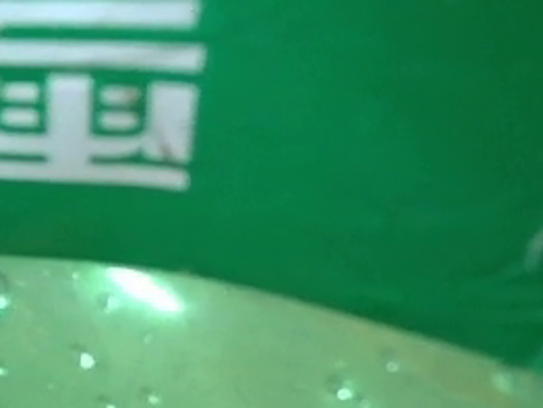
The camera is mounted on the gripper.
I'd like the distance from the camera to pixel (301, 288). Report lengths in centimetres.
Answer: 5.3 centimeters
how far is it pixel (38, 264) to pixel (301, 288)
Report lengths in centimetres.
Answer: 1.8 centimeters
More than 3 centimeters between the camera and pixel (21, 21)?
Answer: yes
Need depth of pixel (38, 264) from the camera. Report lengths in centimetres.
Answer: 5.6 centimeters
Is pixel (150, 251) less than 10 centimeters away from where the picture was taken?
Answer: yes
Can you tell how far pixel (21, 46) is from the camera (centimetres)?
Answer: 5.2 centimeters
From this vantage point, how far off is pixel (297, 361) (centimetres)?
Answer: 5.4 centimeters
